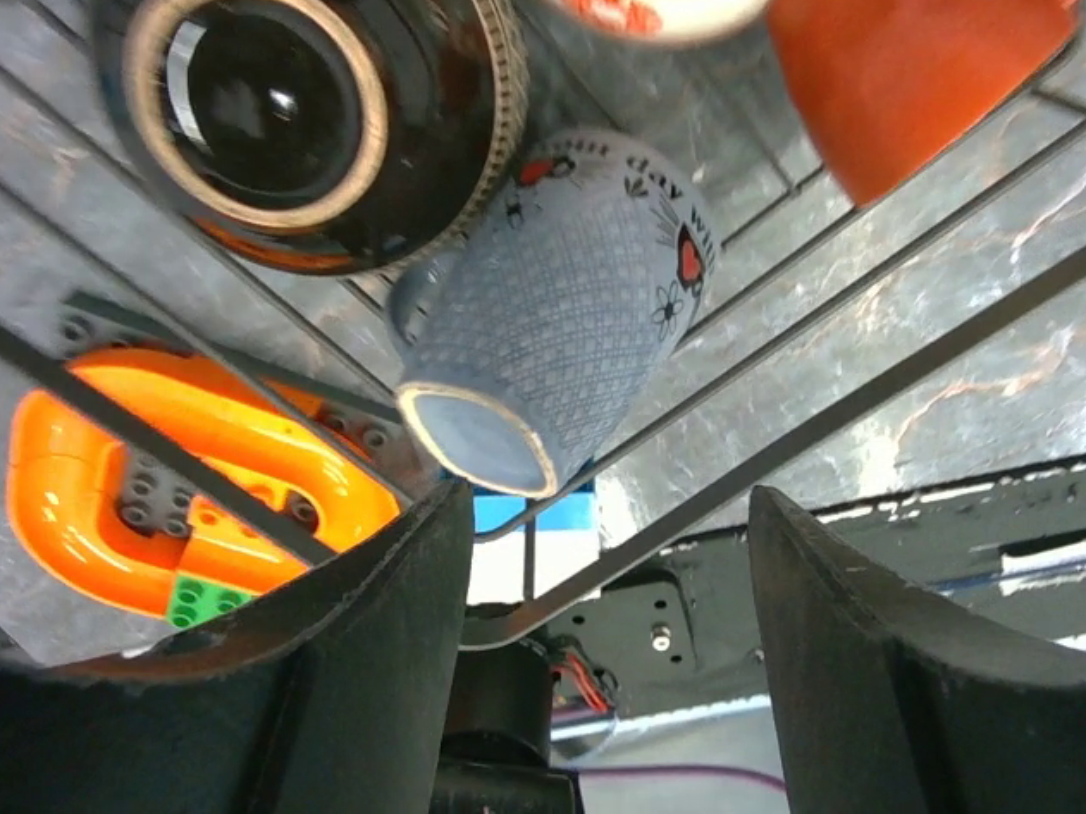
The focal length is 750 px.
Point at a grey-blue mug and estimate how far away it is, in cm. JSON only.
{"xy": [541, 322], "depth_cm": 17.6}
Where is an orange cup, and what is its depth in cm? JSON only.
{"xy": [906, 61], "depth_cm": 16.6}
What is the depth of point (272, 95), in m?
0.160
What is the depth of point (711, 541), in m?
0.346
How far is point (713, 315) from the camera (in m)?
0.284
